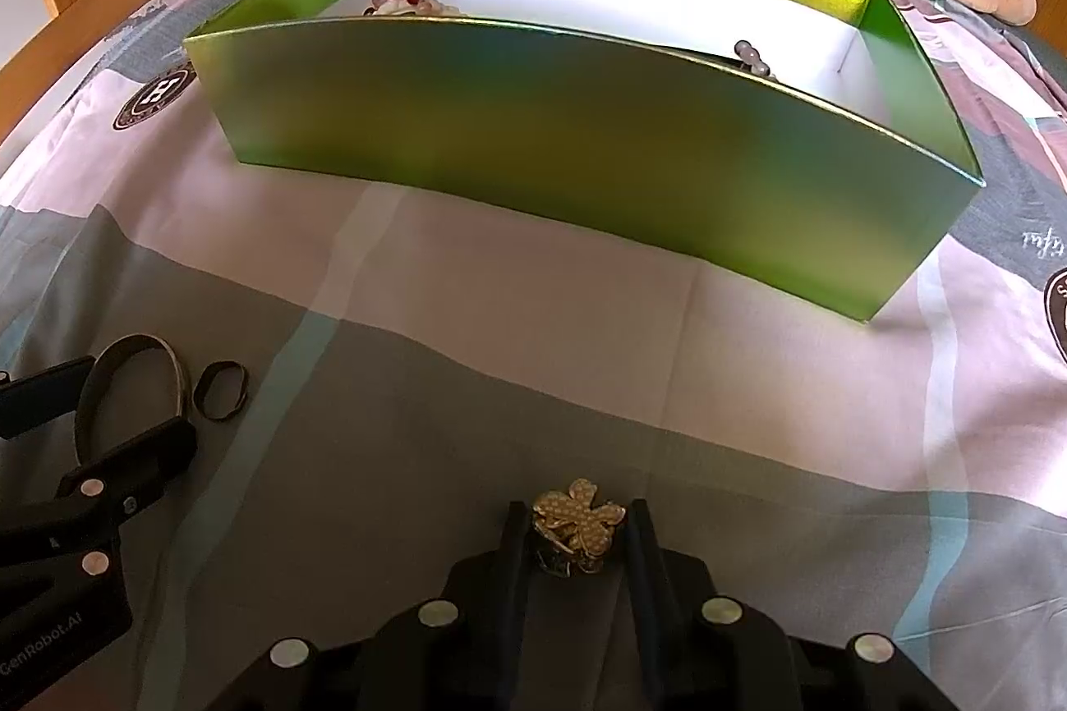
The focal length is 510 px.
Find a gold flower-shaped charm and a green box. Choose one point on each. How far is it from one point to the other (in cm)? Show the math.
Gold flower-shaped charm: at (577, 527), depth ≈ 11.5 cm
Green box: at (673, 149), depth ≈ 12.4 cm
Gap in the image plane ≈ 10.0 cm
Depth gap = 12.4 - 11.5 = 0.9 cm
Distance = √(gap in the image plane² + depth gap²) = √(10.0² + 0.9²) = 10.0 cm
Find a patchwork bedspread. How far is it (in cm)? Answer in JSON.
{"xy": [1001, 475], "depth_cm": 13.2}
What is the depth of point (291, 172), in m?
0.172
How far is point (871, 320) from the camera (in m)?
0.157
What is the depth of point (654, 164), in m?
0.131
